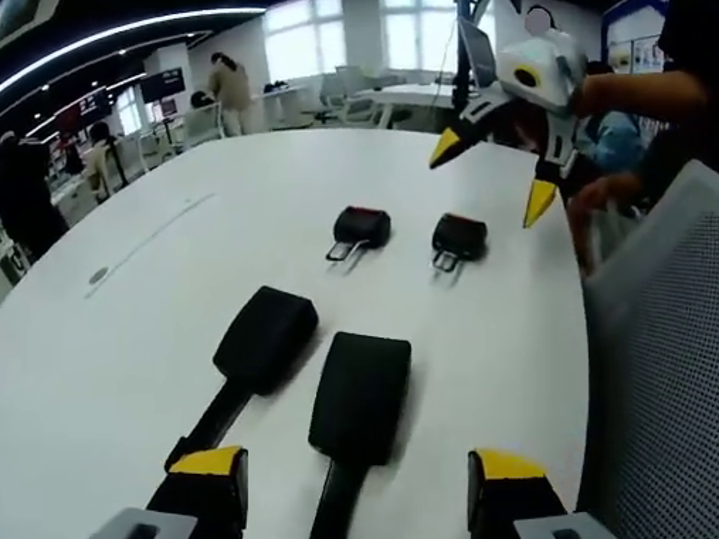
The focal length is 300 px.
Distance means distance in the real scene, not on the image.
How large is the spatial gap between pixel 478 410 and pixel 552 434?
0.059 metres

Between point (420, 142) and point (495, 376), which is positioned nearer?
point (495, 376)

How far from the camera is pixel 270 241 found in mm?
330

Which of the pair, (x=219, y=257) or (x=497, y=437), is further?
(x=219, y=257)

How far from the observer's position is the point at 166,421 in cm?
17.0

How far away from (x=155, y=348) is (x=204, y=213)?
24.7 centimetres

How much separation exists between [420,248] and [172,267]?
28.7 centimetres

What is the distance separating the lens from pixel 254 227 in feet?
1.169

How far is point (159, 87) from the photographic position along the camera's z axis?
2.317 metres

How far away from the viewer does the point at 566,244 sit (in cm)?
30.1

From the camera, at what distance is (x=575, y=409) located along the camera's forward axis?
159 mm

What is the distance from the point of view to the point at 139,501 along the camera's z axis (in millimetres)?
119

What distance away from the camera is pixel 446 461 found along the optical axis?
0.148 meters

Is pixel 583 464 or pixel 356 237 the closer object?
pixel 583 464

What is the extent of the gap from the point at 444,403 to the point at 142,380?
0.804 ft

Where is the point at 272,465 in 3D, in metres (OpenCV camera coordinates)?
(-0.053, 0.119, 0.150)

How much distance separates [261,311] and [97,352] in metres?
0.212

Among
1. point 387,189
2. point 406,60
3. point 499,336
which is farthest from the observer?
point 406,60

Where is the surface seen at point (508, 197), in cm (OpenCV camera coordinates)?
(21.2, -10.8, 38.7)

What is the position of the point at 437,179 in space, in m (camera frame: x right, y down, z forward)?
(0.117, -0.138, 0.431)

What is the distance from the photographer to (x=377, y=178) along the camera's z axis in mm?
441

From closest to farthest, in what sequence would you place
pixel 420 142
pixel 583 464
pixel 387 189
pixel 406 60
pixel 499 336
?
pixel 583 464 < pixel 499 336 < pixel 387 189 < pixel 420 142 < pixel 406 60
